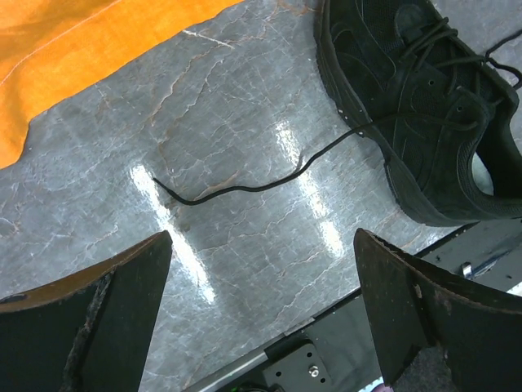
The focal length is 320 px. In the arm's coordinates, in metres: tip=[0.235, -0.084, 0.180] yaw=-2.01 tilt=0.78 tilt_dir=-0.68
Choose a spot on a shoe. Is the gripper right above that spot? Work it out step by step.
Shoe: pixel (400, 73)
Going straight down, the gripper lands at: (226, 194)
Gap right in the image ≈ 0.140 m
Gap up in the image ≈ 0.103 m
Image right, in the arm's axes = (cos(yaw), sin(yaw)) = (cos(-2.01), sin(-2.01)) = (-0.425, -0.905)
Image up, in the arm's axes = (-sin(yaw), cos(yaw)) = (0.905, -0.425)
Move = gap right · image right + gap up · image up = 0.140 · (-0.425, -0.905) + 0.103 · (0.905, -0.425) = (0.034, -0.170) m
Target = tip + move = (0.235, -0.084) + (0.034, -0.170) = (0.269, -0.254) m
Distance to move = √(0.034² + (-0.170)²) = 0.173 m
Lined up (within 0.02 m)? 0.173 ≥ 0.02, so no
